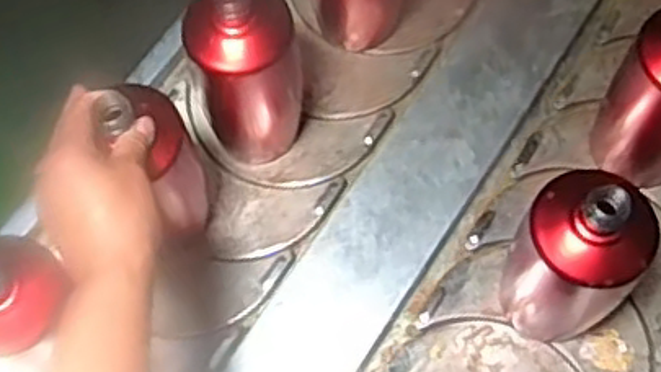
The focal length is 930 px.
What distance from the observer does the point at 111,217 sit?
0.527 meters

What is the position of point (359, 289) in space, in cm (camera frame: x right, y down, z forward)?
(2.3, 8.1, 73.7)

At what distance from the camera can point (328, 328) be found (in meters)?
0.727

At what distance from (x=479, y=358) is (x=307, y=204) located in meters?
0.185

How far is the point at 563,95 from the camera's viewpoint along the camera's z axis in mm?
812

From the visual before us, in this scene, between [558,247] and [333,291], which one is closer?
[558,247]

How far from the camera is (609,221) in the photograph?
571 millimetres

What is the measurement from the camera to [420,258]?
29.12 inches

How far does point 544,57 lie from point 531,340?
249mm

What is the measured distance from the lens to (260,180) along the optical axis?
2.608ft

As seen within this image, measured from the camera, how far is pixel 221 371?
71.6 centimetres

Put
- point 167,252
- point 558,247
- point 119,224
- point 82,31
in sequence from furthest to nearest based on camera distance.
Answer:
point 82,31 > point 167,252 > point 558,247 > point 119,224

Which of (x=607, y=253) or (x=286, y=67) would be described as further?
(x=286, y=67)

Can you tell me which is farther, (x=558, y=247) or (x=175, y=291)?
(x=175, y=291)

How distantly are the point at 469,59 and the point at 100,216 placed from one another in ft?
1.307

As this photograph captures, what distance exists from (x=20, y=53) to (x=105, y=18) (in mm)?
165

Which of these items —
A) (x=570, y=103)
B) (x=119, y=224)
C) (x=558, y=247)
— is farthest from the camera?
(x=570, y=103)

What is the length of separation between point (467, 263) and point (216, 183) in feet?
0.717

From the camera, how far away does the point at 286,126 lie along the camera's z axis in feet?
2.551

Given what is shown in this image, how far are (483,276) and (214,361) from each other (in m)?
0.223

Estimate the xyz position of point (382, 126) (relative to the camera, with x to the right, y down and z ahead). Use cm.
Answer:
(4.5, -5.1, 79.9)

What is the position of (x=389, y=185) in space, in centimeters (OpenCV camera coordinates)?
(4.8, -0.1, 76.0)

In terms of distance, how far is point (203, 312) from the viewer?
724mm
